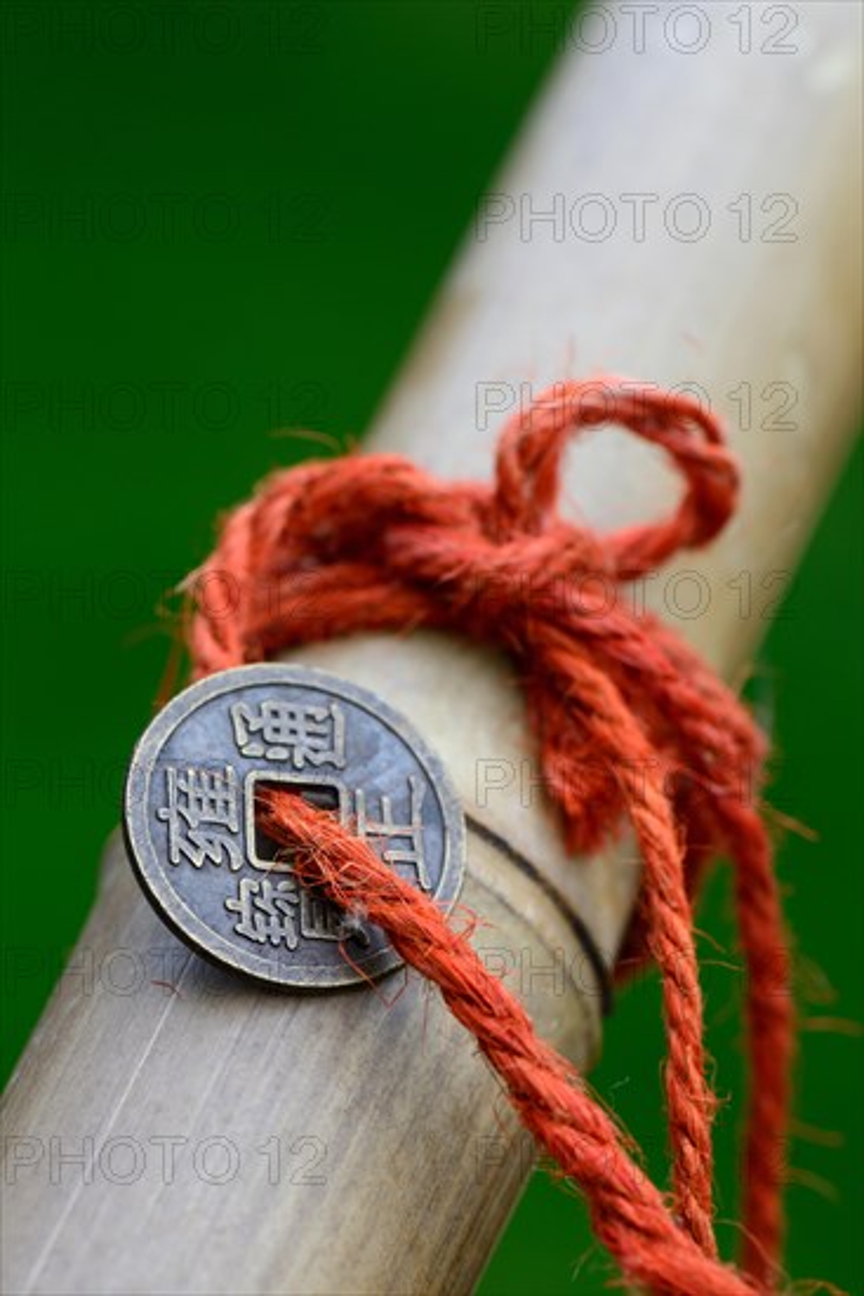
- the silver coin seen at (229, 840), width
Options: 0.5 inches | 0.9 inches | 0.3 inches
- 0.9 inches
